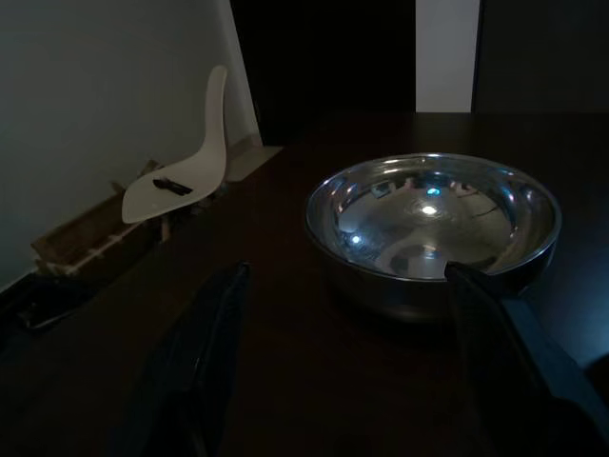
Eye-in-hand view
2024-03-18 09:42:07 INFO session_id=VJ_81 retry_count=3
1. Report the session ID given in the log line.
The session ID is VJ_81.
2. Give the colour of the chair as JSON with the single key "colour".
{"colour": "white"}
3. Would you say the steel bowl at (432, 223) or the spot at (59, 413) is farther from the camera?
The more distant is the steel bowl at (432, 223).
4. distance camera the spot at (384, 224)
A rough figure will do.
0.32 meters.
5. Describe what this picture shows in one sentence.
A shiny metal bowl sits on a dark table in a dim room, between two dark gripper fingers, with a white chair holding a small dark object in the background.
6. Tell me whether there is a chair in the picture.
Yes, there is.
